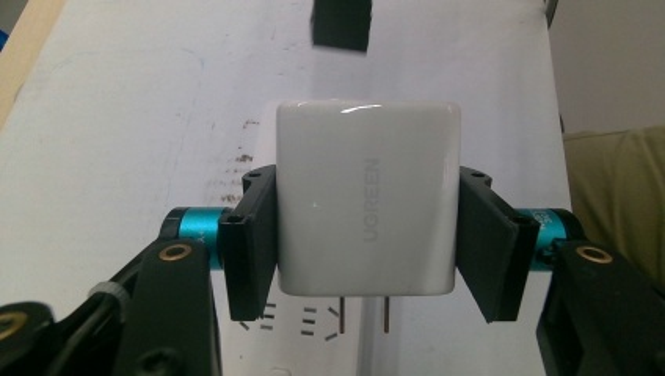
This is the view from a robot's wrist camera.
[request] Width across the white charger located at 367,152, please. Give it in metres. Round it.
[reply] Side to side, the width of the white charger located at 367,152 is about 0.05 m.
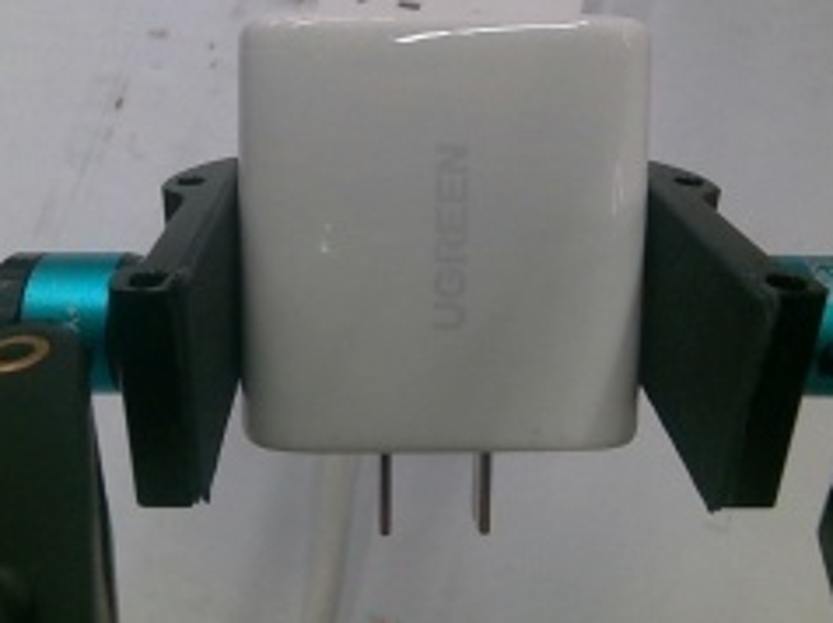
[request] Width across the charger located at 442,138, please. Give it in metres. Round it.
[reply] Side to side, the width of the charger located at 442,138 is about 0.05 m.
